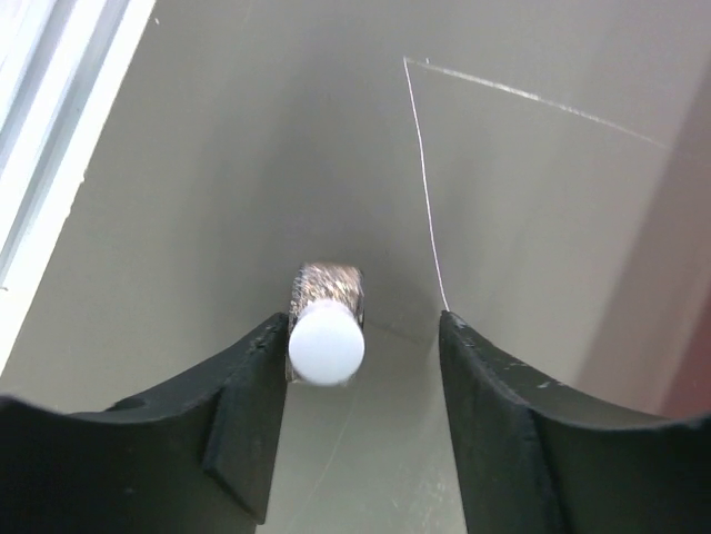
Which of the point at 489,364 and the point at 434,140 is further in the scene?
the point at 434,140

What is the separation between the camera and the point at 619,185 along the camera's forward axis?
16.2 cm

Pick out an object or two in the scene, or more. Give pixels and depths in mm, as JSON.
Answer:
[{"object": "white cap", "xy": [327, 339], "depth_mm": 113}]

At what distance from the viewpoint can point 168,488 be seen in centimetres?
6.1

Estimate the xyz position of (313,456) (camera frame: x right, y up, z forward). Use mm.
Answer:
(-17, -67, 153)

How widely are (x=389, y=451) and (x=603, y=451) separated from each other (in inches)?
4.71

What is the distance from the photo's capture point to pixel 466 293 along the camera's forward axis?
0.517 ft

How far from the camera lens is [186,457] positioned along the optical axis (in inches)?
2.60

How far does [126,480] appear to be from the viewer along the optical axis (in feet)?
0.180

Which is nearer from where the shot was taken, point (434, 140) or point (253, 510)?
point (253, 510)

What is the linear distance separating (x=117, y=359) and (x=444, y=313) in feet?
0.375

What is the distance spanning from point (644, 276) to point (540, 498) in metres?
0.132

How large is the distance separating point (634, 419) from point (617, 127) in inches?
5.33

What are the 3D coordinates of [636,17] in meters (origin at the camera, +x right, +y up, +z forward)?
(0.104, 0.095, 0.163)

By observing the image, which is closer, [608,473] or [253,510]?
[608,473]

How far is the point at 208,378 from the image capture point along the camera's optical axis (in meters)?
0.090

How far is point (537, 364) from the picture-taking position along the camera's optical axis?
160mm

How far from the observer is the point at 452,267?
6.19 inches
